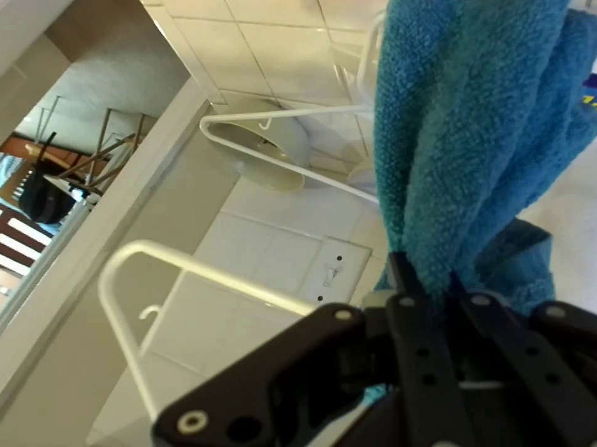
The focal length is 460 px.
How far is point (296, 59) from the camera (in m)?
0.492
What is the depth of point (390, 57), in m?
0.151
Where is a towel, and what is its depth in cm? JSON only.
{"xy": [466, 130], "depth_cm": 13.6}
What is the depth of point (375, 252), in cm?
58.9
